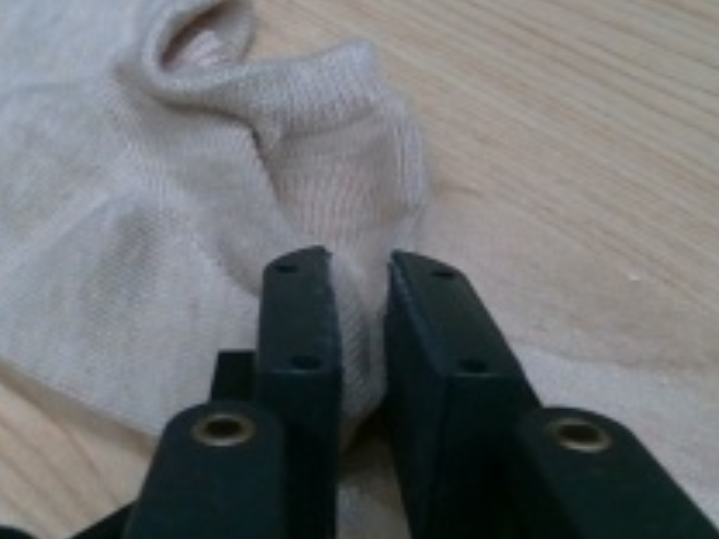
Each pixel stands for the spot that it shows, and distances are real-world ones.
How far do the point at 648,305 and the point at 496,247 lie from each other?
0.025 meters

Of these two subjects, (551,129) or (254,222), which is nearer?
(254,222)

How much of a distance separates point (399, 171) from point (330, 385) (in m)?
0.048

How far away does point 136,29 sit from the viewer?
12.8 centimetres

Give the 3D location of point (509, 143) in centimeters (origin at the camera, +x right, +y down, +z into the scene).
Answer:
(2.7, -2.3, 13.8)

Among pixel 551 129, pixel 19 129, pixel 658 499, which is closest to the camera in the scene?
pixel 658 499

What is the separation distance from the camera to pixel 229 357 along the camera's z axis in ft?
0.284

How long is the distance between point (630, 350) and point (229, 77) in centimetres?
7.4

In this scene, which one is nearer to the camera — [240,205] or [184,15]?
[240,205]

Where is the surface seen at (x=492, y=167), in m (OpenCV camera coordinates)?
(0.023, -0.018, 0.135)

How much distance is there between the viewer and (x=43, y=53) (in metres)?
0.126

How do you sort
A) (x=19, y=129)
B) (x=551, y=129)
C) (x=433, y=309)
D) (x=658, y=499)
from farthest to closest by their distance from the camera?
(x=551, y=129) → (x=19, y=129) → (x=433, y=309) → (x=658, y=499)

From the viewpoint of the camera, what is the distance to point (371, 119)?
11.7 centimetres

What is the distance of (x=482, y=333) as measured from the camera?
3.22 inches

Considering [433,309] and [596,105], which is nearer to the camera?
[433,309]

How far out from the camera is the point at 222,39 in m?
0.132

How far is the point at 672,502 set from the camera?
62mm

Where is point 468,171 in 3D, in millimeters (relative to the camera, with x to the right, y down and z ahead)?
(19, -17, 134)

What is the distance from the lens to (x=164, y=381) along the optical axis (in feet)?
0.302

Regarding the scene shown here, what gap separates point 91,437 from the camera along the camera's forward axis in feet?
0.323

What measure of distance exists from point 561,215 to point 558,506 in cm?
7.6

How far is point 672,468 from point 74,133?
100 millimetres

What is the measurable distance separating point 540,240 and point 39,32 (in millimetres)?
94
